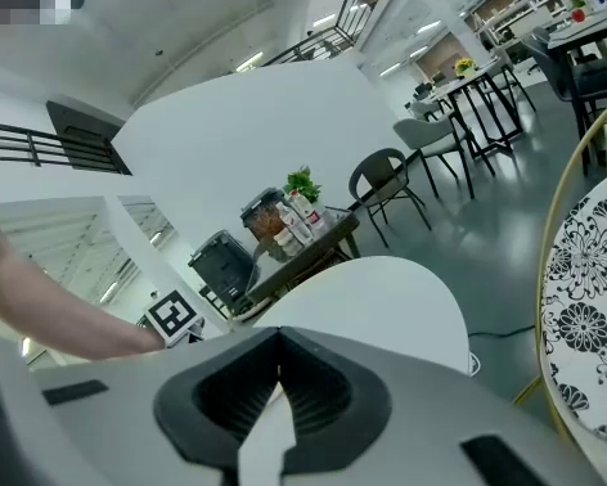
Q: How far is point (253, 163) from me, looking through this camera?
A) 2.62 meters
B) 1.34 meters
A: A
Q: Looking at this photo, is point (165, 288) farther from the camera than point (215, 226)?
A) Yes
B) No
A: B
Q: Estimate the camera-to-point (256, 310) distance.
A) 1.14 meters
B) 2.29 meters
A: B
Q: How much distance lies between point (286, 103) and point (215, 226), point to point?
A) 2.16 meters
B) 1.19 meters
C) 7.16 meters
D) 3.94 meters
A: A
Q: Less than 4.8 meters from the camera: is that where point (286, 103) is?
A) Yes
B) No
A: A
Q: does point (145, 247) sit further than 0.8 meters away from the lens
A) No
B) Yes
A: B
